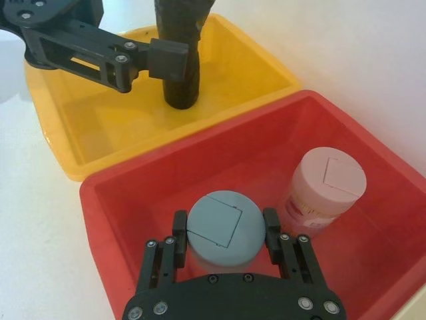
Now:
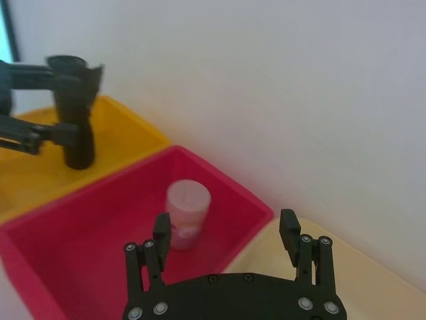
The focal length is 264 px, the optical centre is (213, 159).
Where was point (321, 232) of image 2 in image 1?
out of view
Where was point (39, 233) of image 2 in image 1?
[130, 189]
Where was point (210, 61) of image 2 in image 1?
out of view
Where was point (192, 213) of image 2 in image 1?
[335, 204]
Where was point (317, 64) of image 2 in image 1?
out of view
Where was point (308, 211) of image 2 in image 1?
out of view
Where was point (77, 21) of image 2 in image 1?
out of view
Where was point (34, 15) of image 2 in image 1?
out of view
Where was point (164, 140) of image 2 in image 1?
[293, 80]
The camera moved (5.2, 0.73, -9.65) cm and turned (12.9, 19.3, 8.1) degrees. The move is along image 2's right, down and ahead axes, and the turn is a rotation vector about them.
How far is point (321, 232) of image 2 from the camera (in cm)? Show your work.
In image 1: out of view, so can't triangulate
Depth ≈ 32.0 cm
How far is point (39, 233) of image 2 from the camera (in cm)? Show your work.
In image 1: (130, 189)
Lens distortion: small
Without the rotation = (130, 189) rotated by (-12.9, -19.3, -8.1) degrees = (17, 287)
Disparity in y = 287 − 233 = 54 px
Pixels from centre = 287 − 159 = 128 px
Depth = (focal length × move down − pixels from centre × move ahead) / disparity = (264 × 0.73 − 128 × (-9.65)) / 54 = (192.72 − (-1235.2)) / 54 = 1427.92 / 54 = 26.4 cm
